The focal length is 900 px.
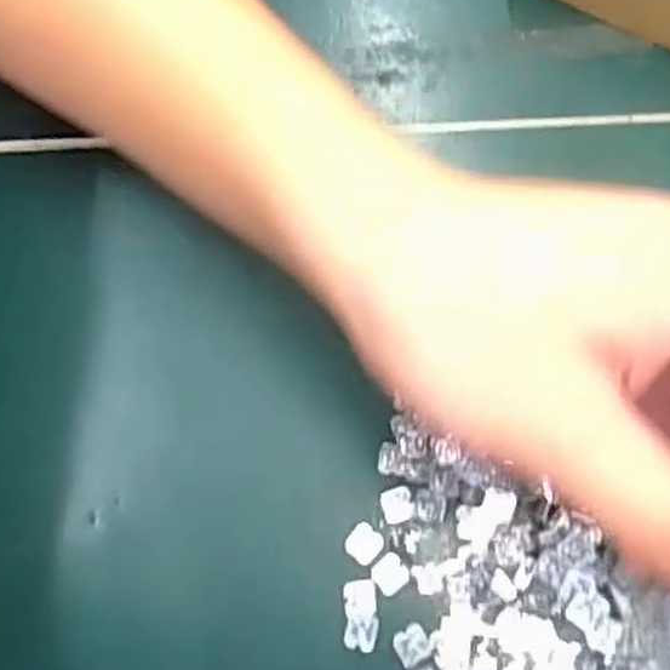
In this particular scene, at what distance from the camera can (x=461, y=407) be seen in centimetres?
21.2

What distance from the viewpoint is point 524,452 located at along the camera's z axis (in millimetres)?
212

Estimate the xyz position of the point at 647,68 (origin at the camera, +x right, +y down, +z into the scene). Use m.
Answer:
(0.129, -0.109, 0.348)

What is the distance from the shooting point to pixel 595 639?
0.940 ft

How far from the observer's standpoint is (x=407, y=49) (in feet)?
1.167

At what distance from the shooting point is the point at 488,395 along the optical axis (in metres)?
0.207

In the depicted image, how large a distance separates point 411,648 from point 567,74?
227 millimetres

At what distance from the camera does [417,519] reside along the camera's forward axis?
30.4cm

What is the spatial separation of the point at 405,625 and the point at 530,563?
44mm

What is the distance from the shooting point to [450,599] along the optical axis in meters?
0.295

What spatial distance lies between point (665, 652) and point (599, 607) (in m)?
0.024

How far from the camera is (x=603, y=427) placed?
0.663 feet

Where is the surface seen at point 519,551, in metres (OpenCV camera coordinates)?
(0.061, 0.070, 0.297)

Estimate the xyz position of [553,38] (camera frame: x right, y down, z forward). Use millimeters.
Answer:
(91, -123, 355)

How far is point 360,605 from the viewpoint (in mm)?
298

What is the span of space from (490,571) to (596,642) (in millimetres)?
39
